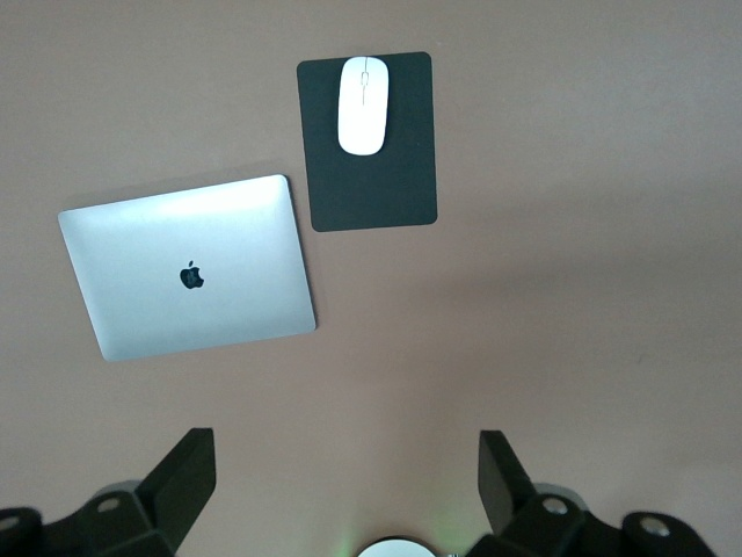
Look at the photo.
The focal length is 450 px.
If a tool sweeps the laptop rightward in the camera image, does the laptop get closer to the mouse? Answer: yes
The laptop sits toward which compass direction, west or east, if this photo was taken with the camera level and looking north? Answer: west
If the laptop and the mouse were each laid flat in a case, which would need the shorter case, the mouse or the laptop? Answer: the mouse
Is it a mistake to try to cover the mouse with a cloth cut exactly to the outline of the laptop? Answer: no
